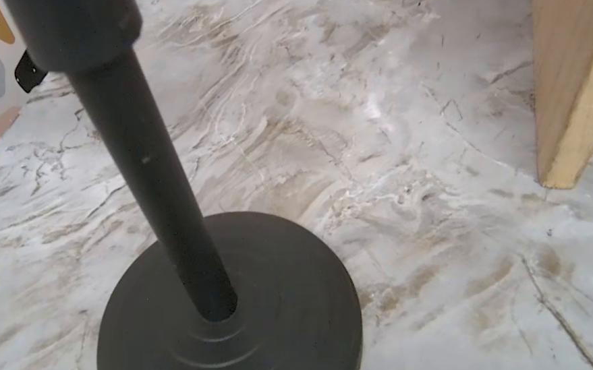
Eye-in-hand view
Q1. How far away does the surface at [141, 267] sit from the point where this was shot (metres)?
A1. approx. 0.195 m

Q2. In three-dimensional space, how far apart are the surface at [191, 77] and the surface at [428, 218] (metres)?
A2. approx. 0.197 m

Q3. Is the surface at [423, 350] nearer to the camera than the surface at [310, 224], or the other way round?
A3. the surface at [423, 350]

